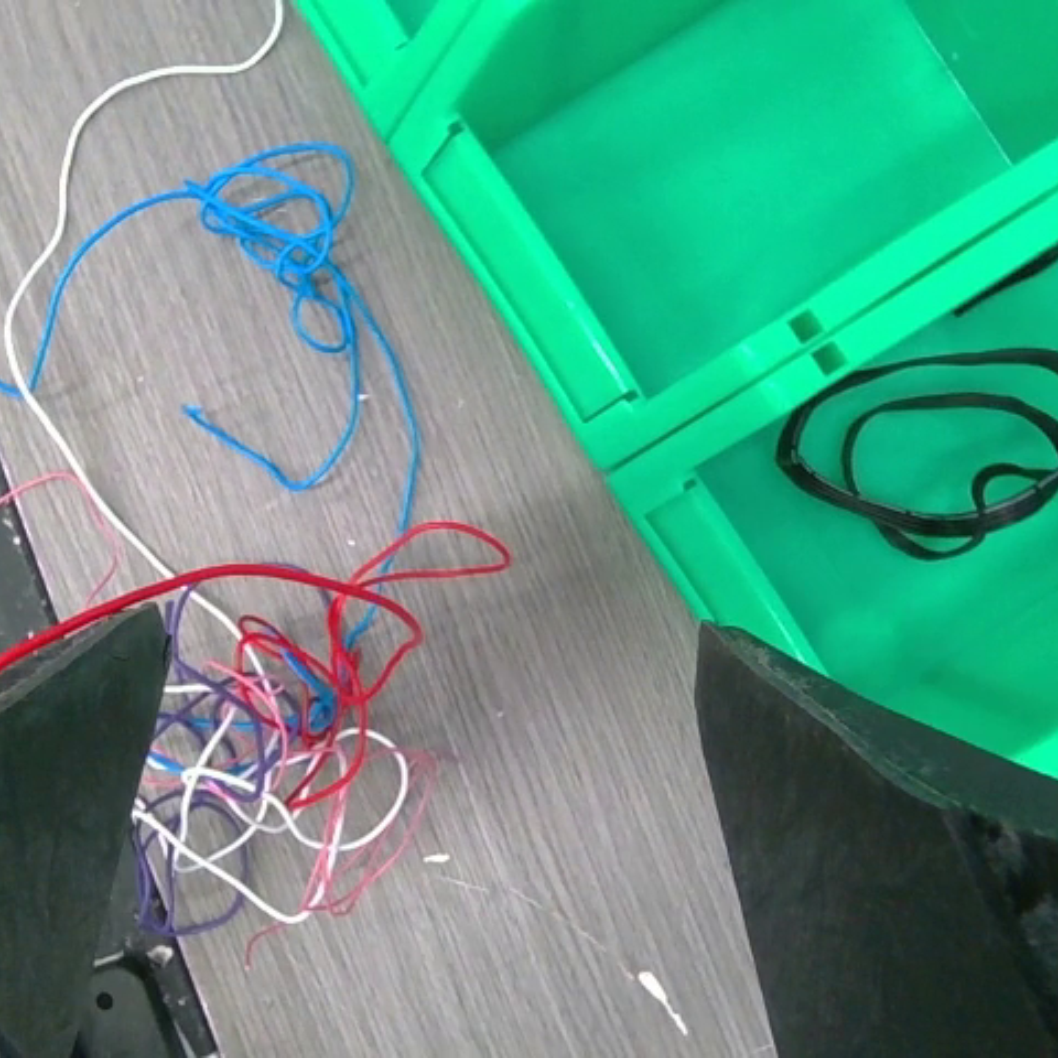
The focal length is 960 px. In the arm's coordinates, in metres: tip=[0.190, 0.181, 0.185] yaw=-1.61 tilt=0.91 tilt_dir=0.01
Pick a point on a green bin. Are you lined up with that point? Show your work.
Green bin: at (702, 166)
Going straight down, the gripper lands at: (468, 596)
Gap right in the image ≈ 0.076 m
Gap up in the image ≈ 0.142 m
Image right, in the arm's axes = (cos(yaw), sin(yaw)) = (cos(-1.61), sin(-1.61)) = (-0.039, -0.999)
Image up, in the arm's axes = (-sin(yaw), cos(yaw)) = (0.999, -0.039)
Move = gap right × image right + gap up × image up = 0.076 × (-0.039, -0.999) + 0.142 × (0.999, -0.039) = (0.139, -0.081) m
Goal = tip + move = (0.190, 0.181) + (0.139, -0.081) = (0.329, 0.100) m
Length of the move = √(0.139² + (-0.081)²) = 0.161 m
Lined up (within 0.02 m)? 0.161 ≥ 0.02, so no
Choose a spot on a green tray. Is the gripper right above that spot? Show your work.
Green tray: at (1032, 640)
Going straight down, the gripper lands at: (468, 596)
Gap right in the image ≈ 0.168 m
Gap up in the image ≈ -0.010 m
Image right, in the arm's axes = (cos(yaw), sin(yaw)) = (cos(-1.61), sin(-1.61)) = (-0.039, -0.999)
Image up, in the arm's axes = (-sin(yaw), cos(yaw)) = (0.999, -0.039)
Move = gap right × image right + gap up × image up = 0.168 × (-0.039, -0.999) + (-0.010) × (0.999, -0.039) = (-0.017, -0.167) m
Goal = tip + move = (0.190, 0.181) + (-0.017, -0.167) = (0.173, 0.014) m
Length of the move = √((-0.017)² + (-0.167)²) = 0.168 m
Lined up (within 0.02 m)? 0.168 ≥ 0.02, so no
